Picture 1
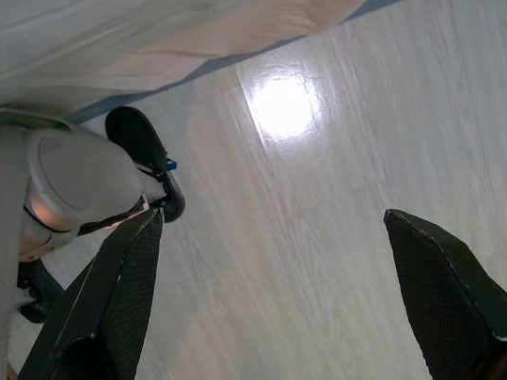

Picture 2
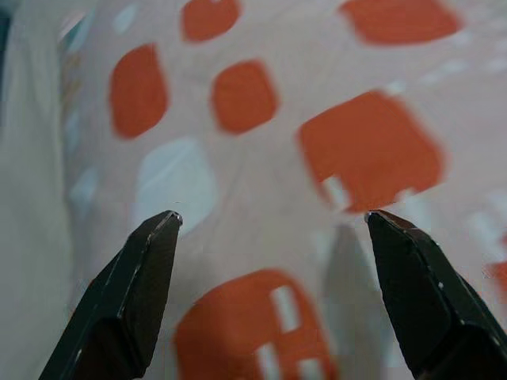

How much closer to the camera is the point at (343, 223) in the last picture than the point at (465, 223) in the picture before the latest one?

61.6 cm.

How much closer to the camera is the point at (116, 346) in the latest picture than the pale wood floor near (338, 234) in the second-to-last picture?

65.1 cm.

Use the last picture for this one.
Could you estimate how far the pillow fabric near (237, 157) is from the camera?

17.4 cm.

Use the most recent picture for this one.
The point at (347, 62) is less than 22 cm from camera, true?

Yes.

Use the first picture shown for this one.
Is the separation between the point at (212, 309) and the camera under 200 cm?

Yes.

